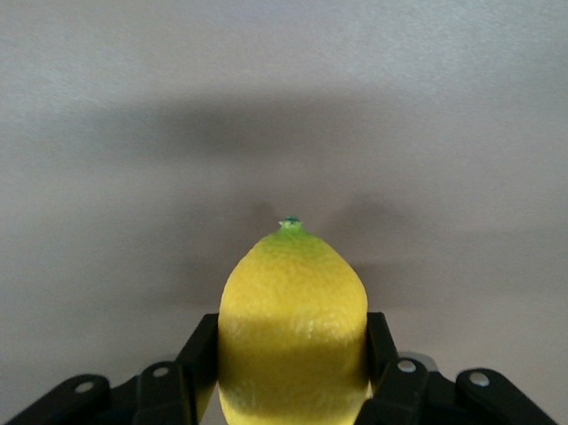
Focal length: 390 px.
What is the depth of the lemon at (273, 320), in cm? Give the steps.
Physical size: about 5.2 cm
Edge pixels: (219, 320), (366, 320)
Apparent size = 366 - 219 = 147 px
Distance from the camera = focal length * physical size / apparent size = 390 * 5.2 / 147 = 13.8 cm
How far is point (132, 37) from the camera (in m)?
0.168
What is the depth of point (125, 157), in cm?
18.4
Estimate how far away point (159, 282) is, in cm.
20.3
